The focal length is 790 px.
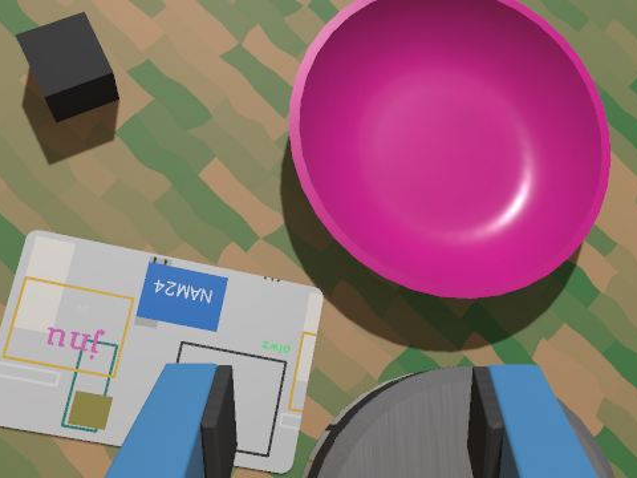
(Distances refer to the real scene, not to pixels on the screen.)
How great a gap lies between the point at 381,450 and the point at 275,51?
129 millimetres

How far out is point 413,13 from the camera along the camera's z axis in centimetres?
24.7

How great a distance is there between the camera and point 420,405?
0.649ft

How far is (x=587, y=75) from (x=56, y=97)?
0.16 meters

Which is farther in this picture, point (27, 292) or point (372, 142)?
point (372, 142)

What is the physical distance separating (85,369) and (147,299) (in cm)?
2.5

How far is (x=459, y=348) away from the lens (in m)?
0.24

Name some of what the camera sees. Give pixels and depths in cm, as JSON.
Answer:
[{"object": "cube", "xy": [69, 67], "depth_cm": 21.9}, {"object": "bowl", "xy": [450, 142], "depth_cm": 24.9}, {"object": "card", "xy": [137, 321], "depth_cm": 22.5}]

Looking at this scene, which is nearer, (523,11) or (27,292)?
(27,292)

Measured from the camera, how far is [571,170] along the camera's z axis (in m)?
0.24

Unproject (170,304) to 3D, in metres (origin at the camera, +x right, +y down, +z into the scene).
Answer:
(-0.042, 0.019, 0.228)

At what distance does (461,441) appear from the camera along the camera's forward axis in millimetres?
198

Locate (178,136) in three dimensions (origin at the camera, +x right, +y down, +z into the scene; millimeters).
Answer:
(-42, -31, 240)

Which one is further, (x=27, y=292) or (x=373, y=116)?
(x=373, y=116)

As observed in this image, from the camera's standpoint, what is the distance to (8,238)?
0.741ft

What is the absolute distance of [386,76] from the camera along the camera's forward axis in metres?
0.25

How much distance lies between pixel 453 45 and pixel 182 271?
0.11 metres

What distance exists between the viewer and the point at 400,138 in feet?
0.81
